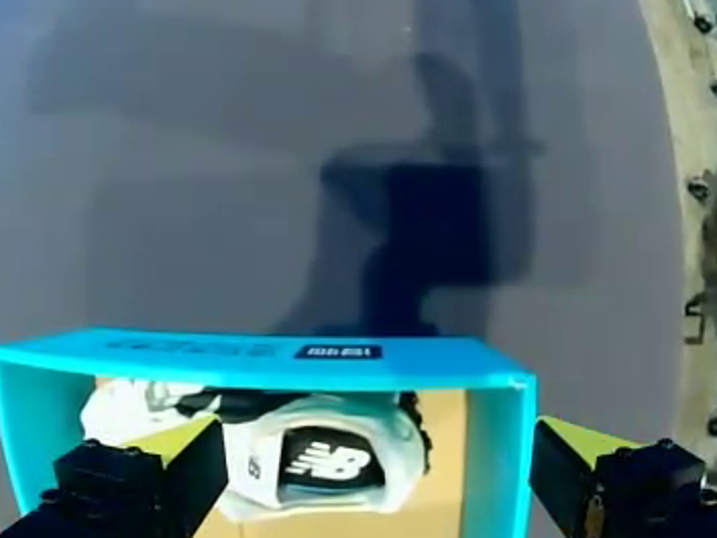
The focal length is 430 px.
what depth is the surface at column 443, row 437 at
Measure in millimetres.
around 350mm
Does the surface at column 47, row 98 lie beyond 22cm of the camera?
yes
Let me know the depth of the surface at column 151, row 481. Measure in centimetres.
around 7.3cm
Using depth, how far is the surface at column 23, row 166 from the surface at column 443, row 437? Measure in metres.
around 0.532m
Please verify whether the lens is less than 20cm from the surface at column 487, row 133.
no
